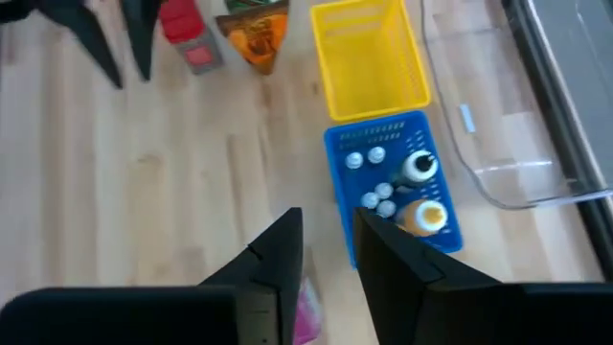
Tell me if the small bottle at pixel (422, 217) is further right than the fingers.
Yep
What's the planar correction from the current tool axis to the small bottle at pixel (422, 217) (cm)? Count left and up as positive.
(-9.4, -7.9)
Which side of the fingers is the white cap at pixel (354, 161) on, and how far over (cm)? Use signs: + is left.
-4.4
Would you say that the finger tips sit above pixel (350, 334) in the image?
Yep
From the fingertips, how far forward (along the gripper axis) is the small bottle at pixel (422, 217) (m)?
0.149
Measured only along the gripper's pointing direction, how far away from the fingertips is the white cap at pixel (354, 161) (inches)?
9.1
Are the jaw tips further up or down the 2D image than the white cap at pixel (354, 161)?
Down
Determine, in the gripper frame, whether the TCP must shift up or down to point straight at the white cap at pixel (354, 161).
down
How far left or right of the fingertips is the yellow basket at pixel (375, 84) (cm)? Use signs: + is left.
-8.2
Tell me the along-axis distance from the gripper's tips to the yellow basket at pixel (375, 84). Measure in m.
0.327
